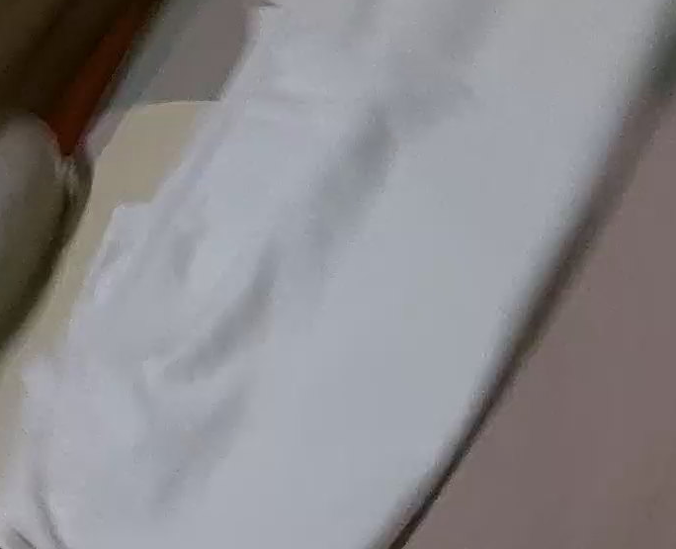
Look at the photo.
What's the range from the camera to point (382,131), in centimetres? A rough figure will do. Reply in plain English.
Around 26 cm.
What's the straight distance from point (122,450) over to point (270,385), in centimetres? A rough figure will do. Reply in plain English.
That's roughly 7 cm.
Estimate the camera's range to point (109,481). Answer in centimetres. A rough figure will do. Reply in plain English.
Roughly 25 cm.
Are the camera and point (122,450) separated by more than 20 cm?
yep
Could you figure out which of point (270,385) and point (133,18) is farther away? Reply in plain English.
My answer is point (133,18).
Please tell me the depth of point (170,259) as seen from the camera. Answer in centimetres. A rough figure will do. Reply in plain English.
31 cm from the camera.
